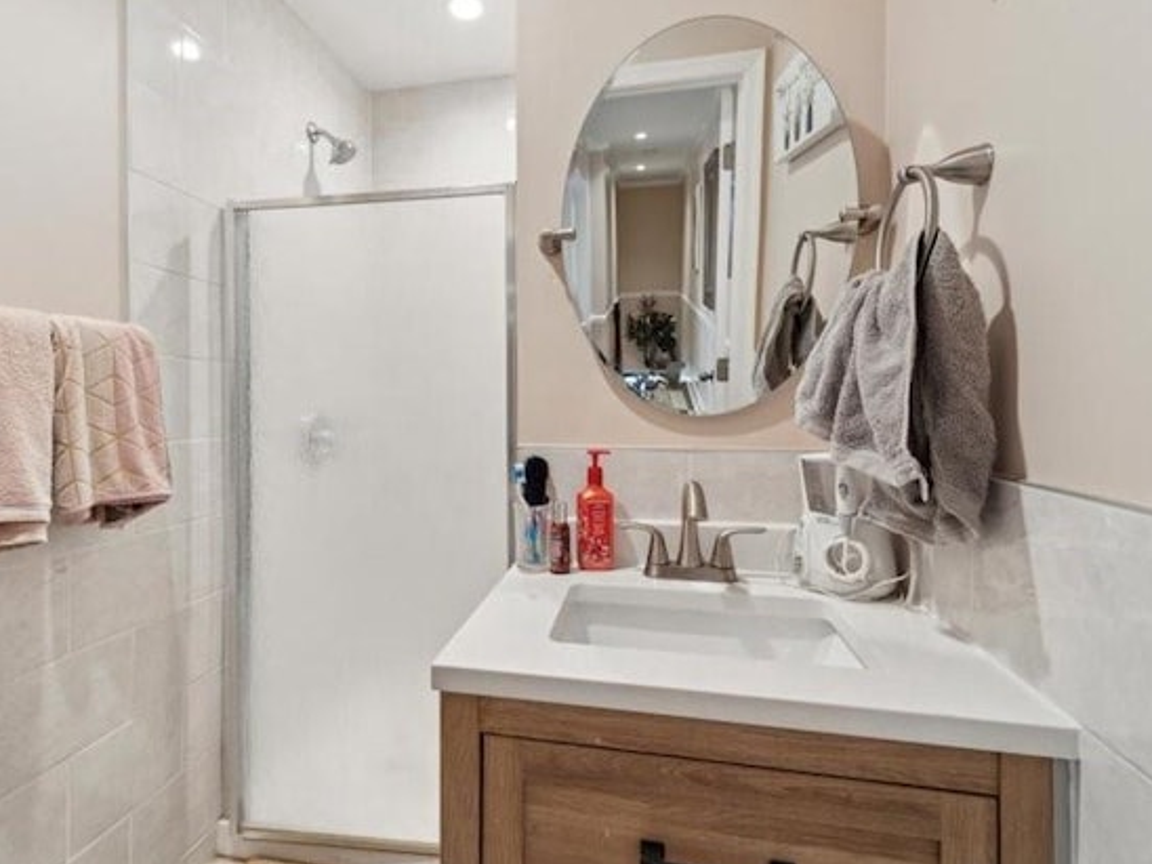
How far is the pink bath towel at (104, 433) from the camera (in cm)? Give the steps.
Edge pixels: (110, 320), (111, 525)
Physical size: about 35.6 cm
Size in the image = sqrt((111 - 110)^2 + (525 - 320)^2) = 205 px
Focal length: about 650 px
Depth = focal length * physical size / size in the image = 650 * 35.6 / 205 = 112.9 cm
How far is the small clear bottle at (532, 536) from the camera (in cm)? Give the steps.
Edge pixels: (535, 504), (532, 571)
Physical size: about 13.0 cm
Size in the image = sqrt((535 - 532)^2 + (571 - 504)^2) = 67 px
Depth = focal length * physical size / size in the image = 650 * 13.0 / 67 = 126.1 cm
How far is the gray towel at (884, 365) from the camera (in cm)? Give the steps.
Edge pixels: (918, 232), (944, 538)
Physical size: about 37.1 cm
Size in the image = sqrt((944 - 918)^2 + (538 - 232)^2) = 307 px
Depth = focal length * physical size / size in the image = 650 * 37.1 / 307 = 78.6 cm
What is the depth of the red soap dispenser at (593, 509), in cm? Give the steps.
Edge pixels: (595, 448), (595, 570)
Physical size: about 23.5 cm
Size in the image = 570 - 448 = 122 px
Depth = focal length * physical size / size in the image = 650 * 23.5 / 122 = 125.2 cm
